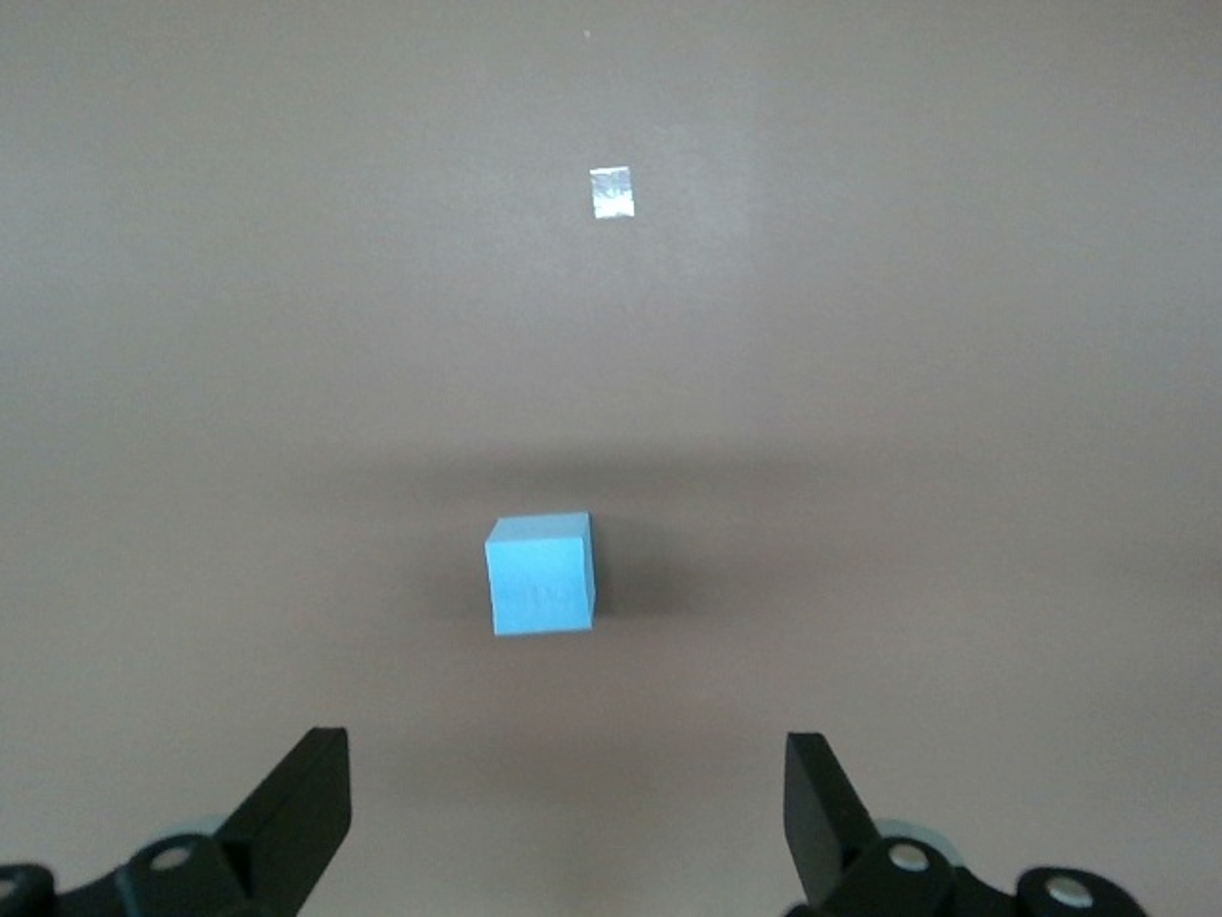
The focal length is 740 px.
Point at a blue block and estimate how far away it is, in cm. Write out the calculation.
Pixel: (541, 554)
Opposite edges: (536, 517), (544, 631)
Apparent span = sqrt((544 - 536)^2 + (631 - 517)^2) = 114 px
Actual span ≈ 7.3 cm
Depth = focal length * actual span / apparent span = 740 * 7.3 / 114 = 47.4 cm
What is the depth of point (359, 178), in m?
0.452
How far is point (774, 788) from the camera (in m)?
0.554
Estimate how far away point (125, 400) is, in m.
0.484
